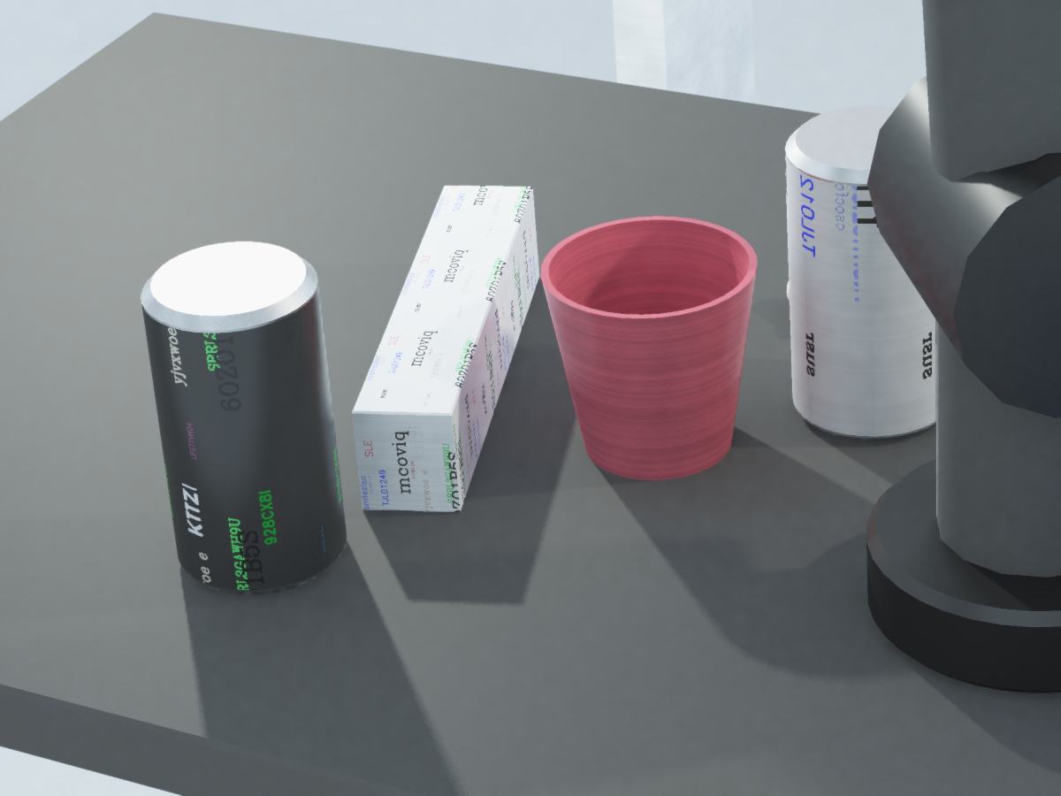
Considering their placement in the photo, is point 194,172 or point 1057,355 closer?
point 1057,355

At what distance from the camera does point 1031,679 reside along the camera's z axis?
3.802ft

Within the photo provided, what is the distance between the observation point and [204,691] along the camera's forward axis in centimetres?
120.2

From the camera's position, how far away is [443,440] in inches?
50.38

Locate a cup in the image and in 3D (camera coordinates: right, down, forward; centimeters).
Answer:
(652,364), at (4.7, -1.3, 127.1)

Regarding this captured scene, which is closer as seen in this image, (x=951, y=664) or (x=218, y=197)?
(x=951, y=664)

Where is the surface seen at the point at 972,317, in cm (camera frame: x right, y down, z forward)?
(14.7, -2.7, 109.0)

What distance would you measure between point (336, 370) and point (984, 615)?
0.359m

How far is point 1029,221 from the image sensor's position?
3.529 ft

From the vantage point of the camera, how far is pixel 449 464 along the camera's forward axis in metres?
1.285

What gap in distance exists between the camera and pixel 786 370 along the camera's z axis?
4.517 feet

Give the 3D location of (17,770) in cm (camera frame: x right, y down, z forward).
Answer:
(-41.1, 29.8, 262.7)

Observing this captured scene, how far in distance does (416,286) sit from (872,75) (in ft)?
7.710

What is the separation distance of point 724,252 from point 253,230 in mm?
292

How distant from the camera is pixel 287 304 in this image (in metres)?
1.202

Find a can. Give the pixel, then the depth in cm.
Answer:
(245, 417), 121.1 cm

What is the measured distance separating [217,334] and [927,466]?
271 millimetres

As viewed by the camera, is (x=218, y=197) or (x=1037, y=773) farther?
(x=218, y=197)

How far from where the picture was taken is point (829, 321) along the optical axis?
1296 millimetres
